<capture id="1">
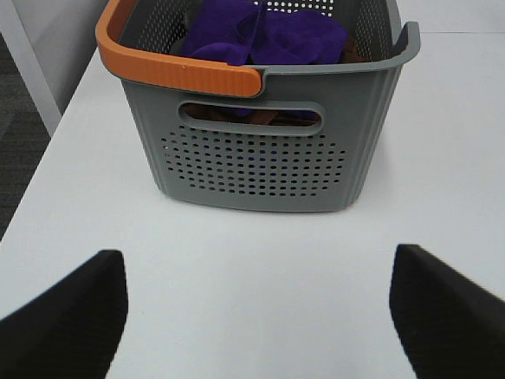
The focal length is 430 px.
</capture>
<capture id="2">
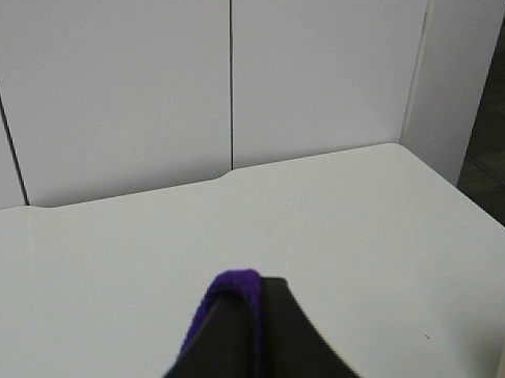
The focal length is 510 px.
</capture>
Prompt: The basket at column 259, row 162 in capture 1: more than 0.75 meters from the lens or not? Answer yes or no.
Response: No

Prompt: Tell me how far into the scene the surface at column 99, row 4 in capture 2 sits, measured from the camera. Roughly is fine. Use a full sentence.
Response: From where the picture was taken, the surface at column 99, row 4 in capture 2 is about 0.74 meters away.

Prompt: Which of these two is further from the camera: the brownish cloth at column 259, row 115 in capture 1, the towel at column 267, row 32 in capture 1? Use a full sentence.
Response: For the brownish cloth at column 259, row 115 in capture 1 versus the towel at column 267, row 32 in capture 1, the deeper object is the towel.

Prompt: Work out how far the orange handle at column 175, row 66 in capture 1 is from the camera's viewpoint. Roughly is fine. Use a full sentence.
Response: Seen from the camera, the orange handle at column 175, row 66 in capture 1 lies at a depth of 0.32 meters.

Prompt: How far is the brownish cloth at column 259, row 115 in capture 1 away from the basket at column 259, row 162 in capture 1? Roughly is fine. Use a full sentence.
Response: The vector from the brownish cloth at column 259, row 115 in capture 1 to the basket at column 259, row 162 in capture 1 has a length of 0.05 meters.

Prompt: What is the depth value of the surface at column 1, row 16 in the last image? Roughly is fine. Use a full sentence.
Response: The depth at the surface at column 1, row 16 in the last image is 0.71 meters.

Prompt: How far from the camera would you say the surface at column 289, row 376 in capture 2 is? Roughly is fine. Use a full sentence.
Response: The distance from the camera to the surface at column 289, row 376 in capture 2 is 0.08 meters.

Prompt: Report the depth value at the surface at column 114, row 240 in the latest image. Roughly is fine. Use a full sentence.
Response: The surface at column 114, row 240 in the latest image appears at a camera distance of 0.80 meters.

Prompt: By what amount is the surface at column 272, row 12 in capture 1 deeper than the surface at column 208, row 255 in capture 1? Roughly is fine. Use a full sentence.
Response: Along the optical axis, the surface at column 272, row 12 in capture 1 lies beyond the surface at column 208, row 255 in capture 1 by 0.18 meters.

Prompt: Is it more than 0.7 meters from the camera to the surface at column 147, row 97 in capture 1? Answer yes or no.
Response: No

